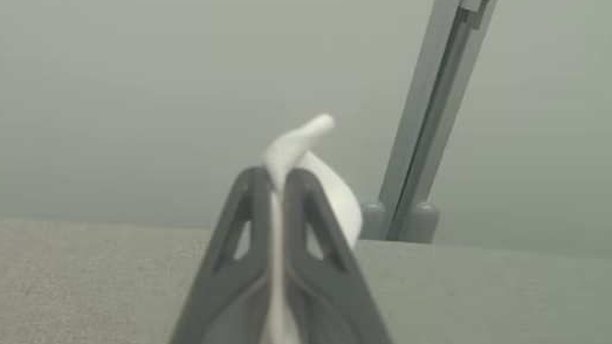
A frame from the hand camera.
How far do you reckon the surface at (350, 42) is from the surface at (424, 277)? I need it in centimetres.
30.7 cm
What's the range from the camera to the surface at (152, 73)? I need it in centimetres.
58.7 cm
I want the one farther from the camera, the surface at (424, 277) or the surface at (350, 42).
the surface at (350, 42)
